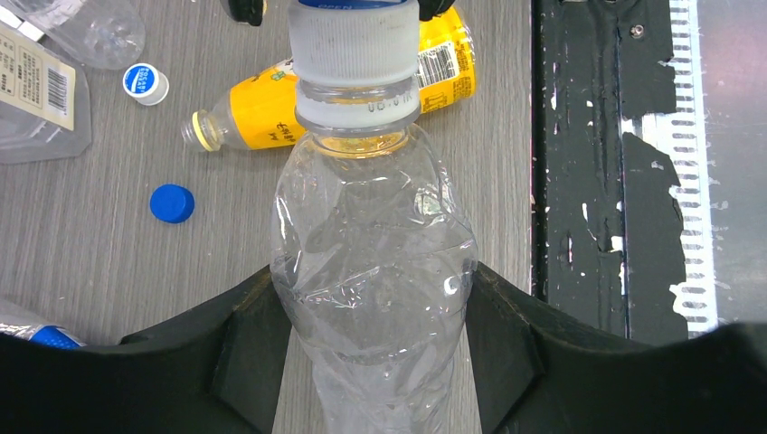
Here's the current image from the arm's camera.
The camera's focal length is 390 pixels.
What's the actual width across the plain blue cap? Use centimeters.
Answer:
3.3
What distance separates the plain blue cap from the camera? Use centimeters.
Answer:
29.9
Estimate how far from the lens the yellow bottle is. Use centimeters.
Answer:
27.0
